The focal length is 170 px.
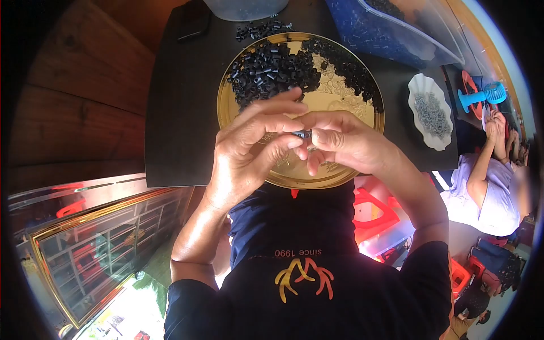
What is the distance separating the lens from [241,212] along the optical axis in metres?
0.468

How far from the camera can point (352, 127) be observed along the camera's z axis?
0.187m

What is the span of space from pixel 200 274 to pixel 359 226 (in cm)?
57.3

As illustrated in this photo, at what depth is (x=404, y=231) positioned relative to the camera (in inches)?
21.12

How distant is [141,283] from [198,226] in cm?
81.5

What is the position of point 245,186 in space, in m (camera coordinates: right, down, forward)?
(-0.030, 0.010, 0.182)

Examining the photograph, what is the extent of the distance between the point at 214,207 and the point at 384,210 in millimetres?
738

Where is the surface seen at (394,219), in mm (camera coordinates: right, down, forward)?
(497, 176, 580)

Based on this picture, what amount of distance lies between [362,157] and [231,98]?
0.734 feet

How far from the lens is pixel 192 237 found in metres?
0.251

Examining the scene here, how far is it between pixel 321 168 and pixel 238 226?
0.289 meters

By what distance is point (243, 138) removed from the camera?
0.503ft

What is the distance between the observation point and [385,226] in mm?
584

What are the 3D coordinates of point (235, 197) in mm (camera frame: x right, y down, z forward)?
(-44, 23, 192)

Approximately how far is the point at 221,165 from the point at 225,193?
39 mm

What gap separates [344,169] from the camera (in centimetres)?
28.7

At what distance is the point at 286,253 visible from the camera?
28.3 cm

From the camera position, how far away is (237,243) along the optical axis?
0.405m
